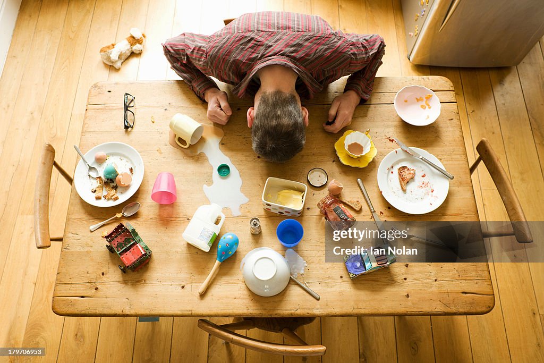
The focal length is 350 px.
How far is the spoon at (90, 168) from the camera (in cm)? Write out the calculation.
Opposite edges: (75, 144), (96, 178)
Physical size across the view ≈ 14.5 cm
Apparent size = √((96 − 75)² + (178 − 144)²) = 40 px
Depth = focal length × physical size / apparent size = 350 × 14.5 / 40 = 126.9 cm
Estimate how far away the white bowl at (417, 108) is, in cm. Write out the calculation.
Opposite edges: (393, 105), (440, 105)
Physical size across the view ≈ 18.4 cm
Apparent size = 440 − 393 = 47 px
Depth = focal length × physical size / apparent size = 350 × 18.4 / 47 = 137.0 cm
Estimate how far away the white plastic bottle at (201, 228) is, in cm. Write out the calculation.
Opposite edges: (217, 204), (193, 246)
Physical size across the view ≈ 16.1 cm
Apparent size = √((217 − 193)² + (246 − 204)²) = 48 px
Depth = focal length × physical size / apparent size = 350 × 16.1 / 48 = 117.4 cm
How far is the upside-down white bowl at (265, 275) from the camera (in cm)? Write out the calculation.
Opposite edges: (240, 271), (290, 271)
Physical size across the view ≈ 15.4 cm
Apparent size = 290 − 240 = 50 px
Depth = focal length × physical size / apparent size = 350 × 15.4 / 50 = 107.8 cm
